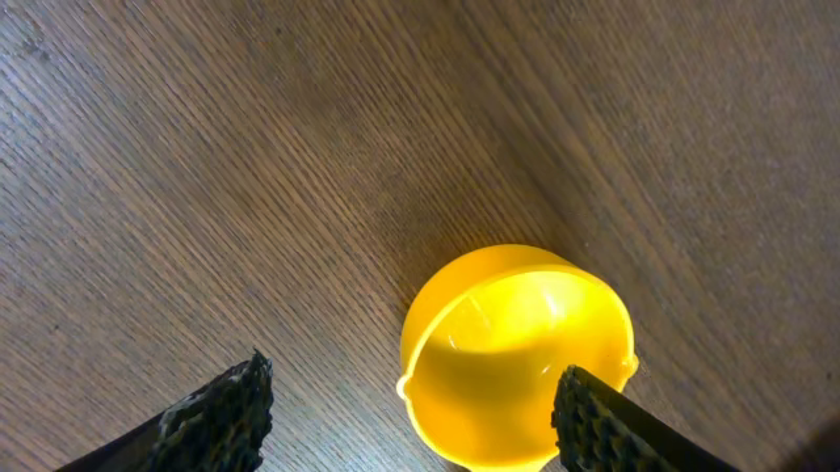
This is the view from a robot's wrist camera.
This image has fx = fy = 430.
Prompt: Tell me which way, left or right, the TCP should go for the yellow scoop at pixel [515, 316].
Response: right

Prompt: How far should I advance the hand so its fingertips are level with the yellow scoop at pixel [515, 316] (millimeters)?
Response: 45

